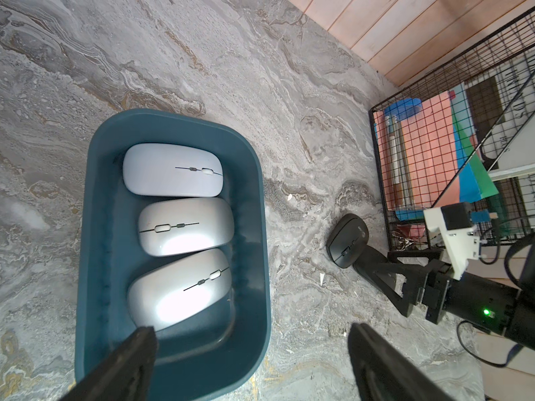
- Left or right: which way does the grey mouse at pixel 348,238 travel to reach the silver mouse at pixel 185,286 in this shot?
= left
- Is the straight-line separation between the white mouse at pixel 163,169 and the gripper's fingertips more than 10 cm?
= Yep.
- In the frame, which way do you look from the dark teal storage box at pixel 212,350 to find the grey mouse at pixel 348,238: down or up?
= up
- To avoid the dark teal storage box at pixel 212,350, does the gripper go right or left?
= right
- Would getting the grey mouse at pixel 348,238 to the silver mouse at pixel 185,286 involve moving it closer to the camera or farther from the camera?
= closer
